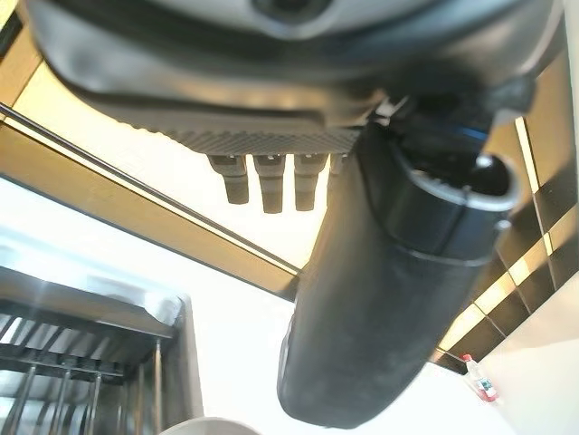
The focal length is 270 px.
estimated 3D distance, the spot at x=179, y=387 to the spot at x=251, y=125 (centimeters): 32.6
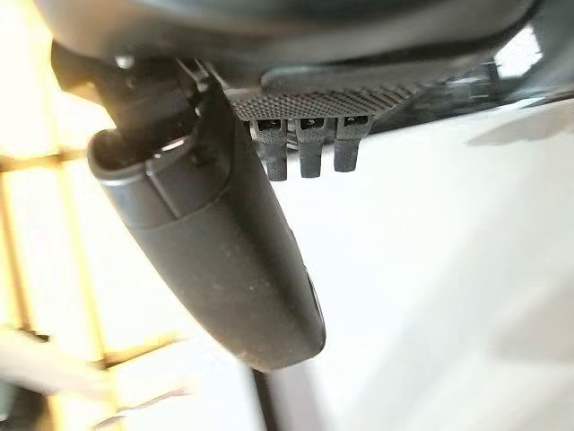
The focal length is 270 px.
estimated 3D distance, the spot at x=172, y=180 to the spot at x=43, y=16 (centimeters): 3.6
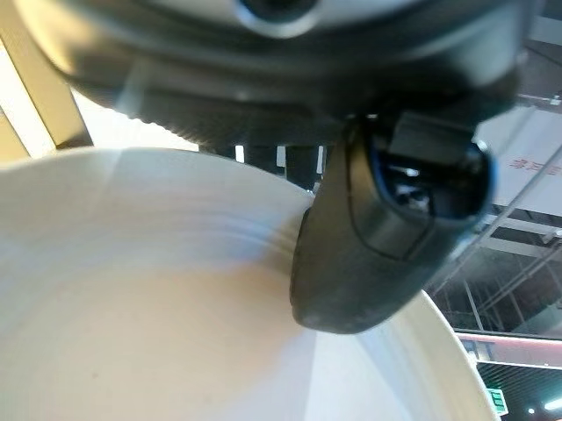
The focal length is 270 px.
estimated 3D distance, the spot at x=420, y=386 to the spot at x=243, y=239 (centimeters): 8.2
